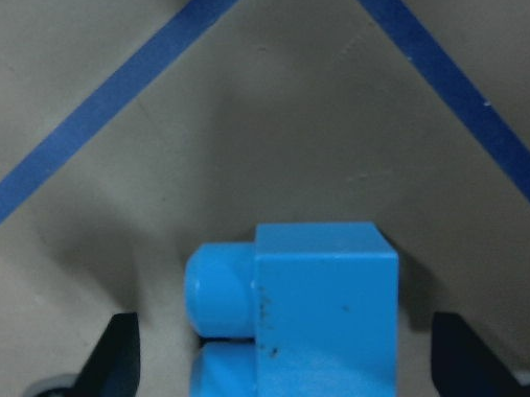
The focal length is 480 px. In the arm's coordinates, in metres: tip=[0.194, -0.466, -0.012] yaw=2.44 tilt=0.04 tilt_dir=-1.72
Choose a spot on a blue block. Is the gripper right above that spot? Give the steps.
Blue block: at (327, 293)
Where the gripper would land: (289, 322)
Error right in the picture ≈ 0.009 m
Error up in the picture ≈ 0.022 m
Picture right, in the arm's axes = (cos(yaw), sin(yaw)) = (cos(2.44), sin(2.44)) = (-0.764, 0.645)
Picture up, in the arm's axes = (-sin(yaw), cos(yaw)) = (-0.645, -0.764)
Move = error right × picture right + error up × picture up = 0.009 × (-0.764, 0.645) + 0.022 × (-0.645, -0.764) = (-0.021, -0.011) m
Goal = tip + move = (0.194, -0.466) + (-0.021, -0.011) = (0.173, -0.477) m
Distance to move = √((-0.021)² + (-0.011)²) = 0.024 m
Lined up (within 0.02 m)? 0.024 ≥ 0.02, so no
